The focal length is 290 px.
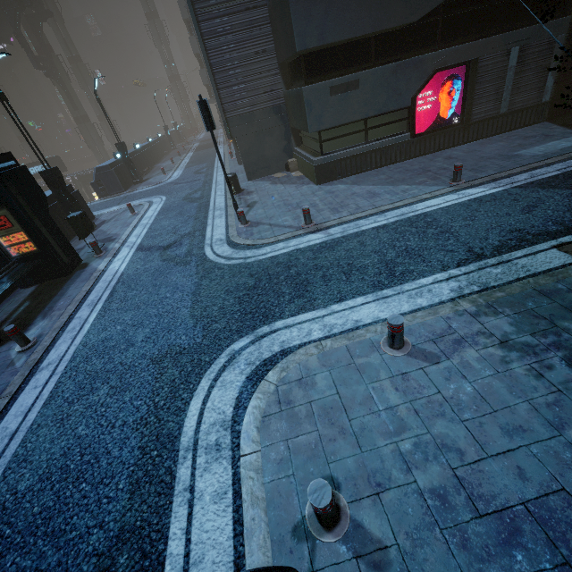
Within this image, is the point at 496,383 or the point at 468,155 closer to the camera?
the point at 496,383

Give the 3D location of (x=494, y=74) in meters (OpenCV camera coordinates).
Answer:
(8.13, -8.23, 11.14)

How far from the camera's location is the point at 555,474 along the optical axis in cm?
282

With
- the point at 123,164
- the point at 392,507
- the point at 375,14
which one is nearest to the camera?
the point at 392,507

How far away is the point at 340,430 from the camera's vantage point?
362 centimetres

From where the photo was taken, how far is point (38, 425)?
481 centimetres

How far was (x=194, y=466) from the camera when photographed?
369 cm

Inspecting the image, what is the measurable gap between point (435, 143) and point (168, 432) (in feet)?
45.9

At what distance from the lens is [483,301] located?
4.89 m

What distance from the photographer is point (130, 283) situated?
27.7 feet

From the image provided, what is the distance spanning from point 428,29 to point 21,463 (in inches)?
680

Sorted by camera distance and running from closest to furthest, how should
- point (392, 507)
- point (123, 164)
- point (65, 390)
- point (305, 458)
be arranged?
point (392, 507), point (305, 458), point (65, 390), point (123, 164)

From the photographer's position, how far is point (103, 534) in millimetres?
3297

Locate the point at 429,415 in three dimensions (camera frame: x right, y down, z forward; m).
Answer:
(1.77, 1.60, 3.54)

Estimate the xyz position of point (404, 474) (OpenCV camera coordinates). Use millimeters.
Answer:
(1281, 2035, 3094)

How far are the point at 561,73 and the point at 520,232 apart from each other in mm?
10901

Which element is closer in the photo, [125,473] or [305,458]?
[305,458]

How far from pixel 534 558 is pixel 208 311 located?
5.82m

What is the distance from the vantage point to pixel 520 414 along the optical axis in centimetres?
332

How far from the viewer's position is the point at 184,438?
4.05 m

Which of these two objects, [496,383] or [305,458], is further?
[496,383]

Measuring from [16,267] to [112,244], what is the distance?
322cm

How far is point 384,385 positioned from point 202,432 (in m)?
2.66
